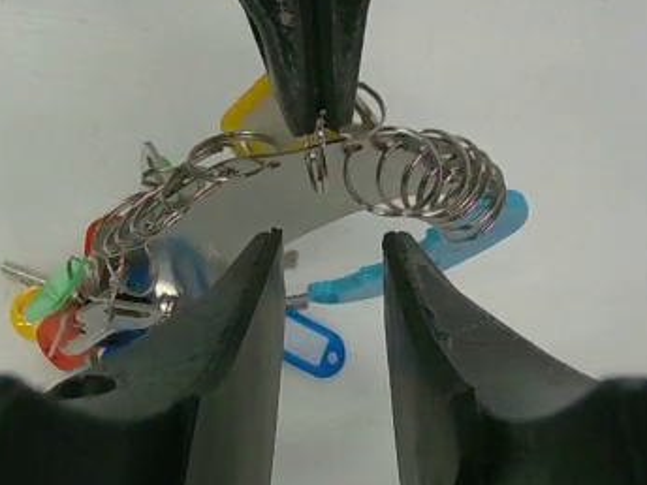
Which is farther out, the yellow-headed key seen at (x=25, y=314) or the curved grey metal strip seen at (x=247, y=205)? the yellow-headed key
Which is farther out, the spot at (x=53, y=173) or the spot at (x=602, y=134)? the spot at (x=602, y=134)
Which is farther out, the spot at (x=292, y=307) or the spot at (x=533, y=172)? the spot at (x=533, y=172)
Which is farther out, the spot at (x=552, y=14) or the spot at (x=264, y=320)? the spot at (x=552, y=14)
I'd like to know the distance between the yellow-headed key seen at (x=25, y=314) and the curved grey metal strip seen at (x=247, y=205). 16.4 cm
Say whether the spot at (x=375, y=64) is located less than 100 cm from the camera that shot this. yes
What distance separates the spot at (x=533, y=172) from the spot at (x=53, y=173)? 26.3 cm
